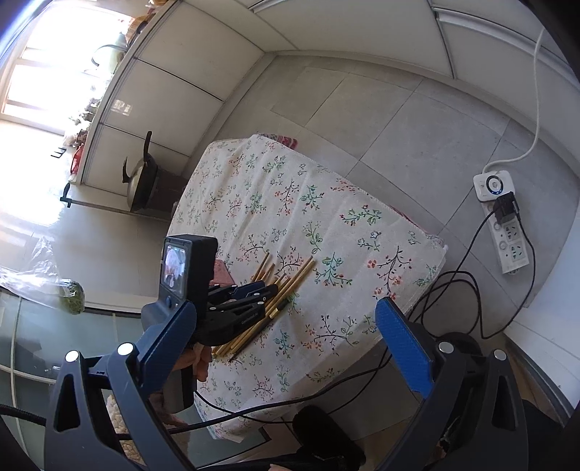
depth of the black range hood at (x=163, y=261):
not visible
pixel of the black pot:
(x=141, y=181)
spatial distance the surface at (x=224, y=241) to the surface at (x=237, y=278):
9.7 cm
